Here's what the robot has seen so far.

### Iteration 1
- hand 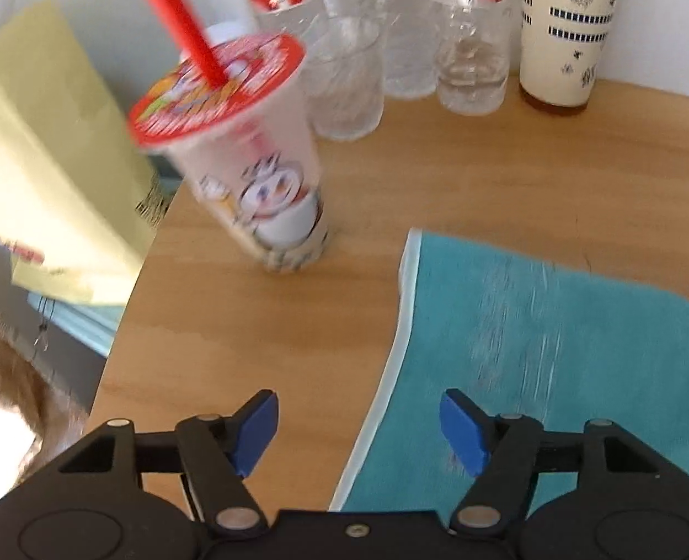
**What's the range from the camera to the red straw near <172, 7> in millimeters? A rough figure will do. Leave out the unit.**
125


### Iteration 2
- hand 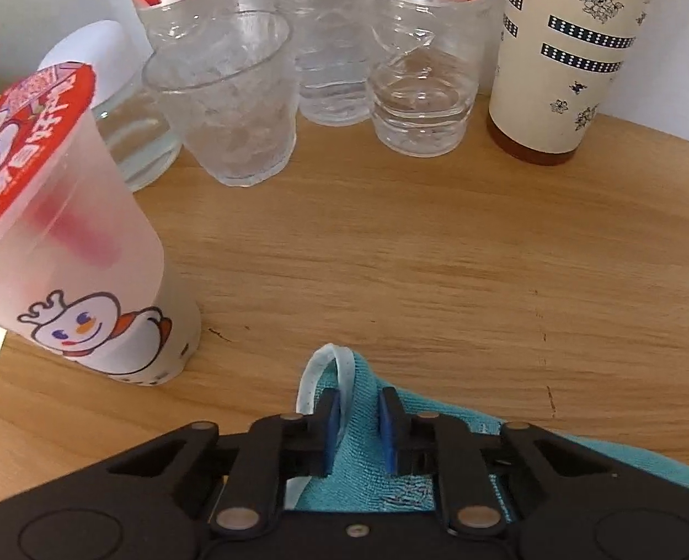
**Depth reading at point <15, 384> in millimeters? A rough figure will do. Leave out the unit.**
188

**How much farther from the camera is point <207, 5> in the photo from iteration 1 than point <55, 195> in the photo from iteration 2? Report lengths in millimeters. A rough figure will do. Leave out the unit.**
247

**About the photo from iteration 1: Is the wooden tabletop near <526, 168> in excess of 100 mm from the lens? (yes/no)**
Yes.

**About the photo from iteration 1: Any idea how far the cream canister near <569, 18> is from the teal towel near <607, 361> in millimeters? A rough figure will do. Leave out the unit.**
235

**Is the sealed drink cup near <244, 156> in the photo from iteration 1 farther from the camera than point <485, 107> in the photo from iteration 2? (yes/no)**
No.

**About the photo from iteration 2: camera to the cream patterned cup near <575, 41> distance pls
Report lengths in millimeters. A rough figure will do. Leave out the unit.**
150

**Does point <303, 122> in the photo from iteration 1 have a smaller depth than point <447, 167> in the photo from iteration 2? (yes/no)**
Yes.

